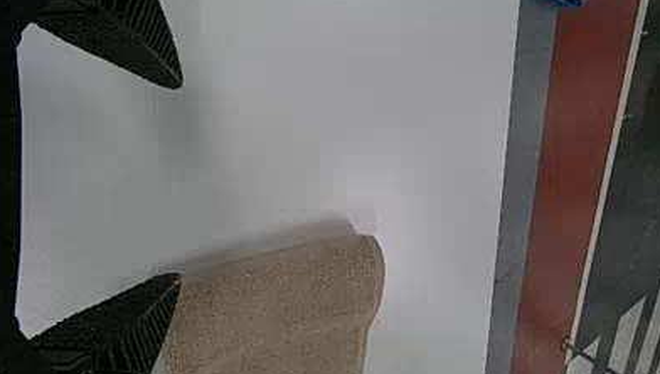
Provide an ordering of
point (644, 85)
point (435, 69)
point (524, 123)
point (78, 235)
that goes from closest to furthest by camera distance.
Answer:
1. point (78, 235)
2. point (435, 69)
3. point (524, 123)
4. point (644, 85)

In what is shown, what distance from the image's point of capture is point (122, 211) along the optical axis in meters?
0.222

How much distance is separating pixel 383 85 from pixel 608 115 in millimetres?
2650

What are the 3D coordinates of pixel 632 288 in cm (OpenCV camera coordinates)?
(285.4, 96.3, 345.4)

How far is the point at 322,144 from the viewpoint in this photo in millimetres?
279

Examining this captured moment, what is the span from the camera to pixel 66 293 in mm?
216

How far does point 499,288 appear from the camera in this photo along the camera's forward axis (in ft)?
6.901

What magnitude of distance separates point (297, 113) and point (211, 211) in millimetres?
92

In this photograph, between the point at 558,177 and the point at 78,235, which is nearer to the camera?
the point at 78,235

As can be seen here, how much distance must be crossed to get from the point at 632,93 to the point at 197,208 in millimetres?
3044

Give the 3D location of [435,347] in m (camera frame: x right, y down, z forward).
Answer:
(0.124, 0.189, 0.431)

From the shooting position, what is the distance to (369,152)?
0.991ft

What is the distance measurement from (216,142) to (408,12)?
17.9 centimetres

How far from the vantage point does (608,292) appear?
3126 mm

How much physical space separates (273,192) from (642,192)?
3.733 metres

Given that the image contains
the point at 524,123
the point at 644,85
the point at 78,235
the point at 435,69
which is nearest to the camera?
the point at 78,235

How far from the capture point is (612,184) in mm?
2595

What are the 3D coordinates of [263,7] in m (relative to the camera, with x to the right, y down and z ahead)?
(-0.045, -0.120, 0.241)

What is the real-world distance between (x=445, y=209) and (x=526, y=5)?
1635 millimetres

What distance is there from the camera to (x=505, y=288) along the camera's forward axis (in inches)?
84.56

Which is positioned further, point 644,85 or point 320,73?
point 644,85

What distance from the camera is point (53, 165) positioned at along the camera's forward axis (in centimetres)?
19.8

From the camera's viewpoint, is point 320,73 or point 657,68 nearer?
point 320,73
